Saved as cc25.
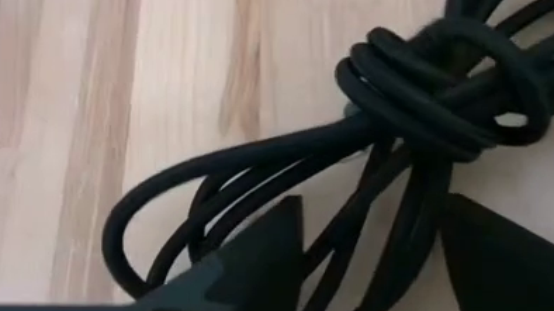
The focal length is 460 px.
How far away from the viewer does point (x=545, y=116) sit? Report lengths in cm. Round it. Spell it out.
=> Eight centimetres
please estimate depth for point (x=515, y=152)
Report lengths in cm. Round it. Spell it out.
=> Ten centimetres
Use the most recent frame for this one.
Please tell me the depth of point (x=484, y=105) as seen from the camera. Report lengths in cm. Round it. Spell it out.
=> Eight centimetres
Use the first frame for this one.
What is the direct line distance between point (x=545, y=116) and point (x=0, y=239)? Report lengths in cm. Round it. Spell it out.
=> Seventeen centimetres
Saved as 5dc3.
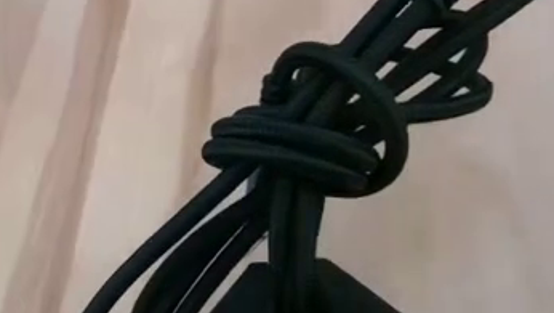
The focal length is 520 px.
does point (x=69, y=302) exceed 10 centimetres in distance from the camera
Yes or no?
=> Yes
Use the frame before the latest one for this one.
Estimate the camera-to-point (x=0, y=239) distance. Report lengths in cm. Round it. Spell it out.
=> Sixteen centimetres
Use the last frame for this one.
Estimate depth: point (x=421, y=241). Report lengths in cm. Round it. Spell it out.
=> Seventeen centimetres
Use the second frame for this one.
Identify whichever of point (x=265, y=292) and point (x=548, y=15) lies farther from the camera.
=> Point (x=548, y=15)
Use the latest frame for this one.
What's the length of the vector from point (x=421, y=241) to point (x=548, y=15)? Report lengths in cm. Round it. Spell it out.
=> Eleven centimetres
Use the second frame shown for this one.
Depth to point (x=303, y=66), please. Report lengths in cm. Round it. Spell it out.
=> Ten centimetres
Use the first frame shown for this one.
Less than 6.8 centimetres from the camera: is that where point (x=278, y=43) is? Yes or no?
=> No
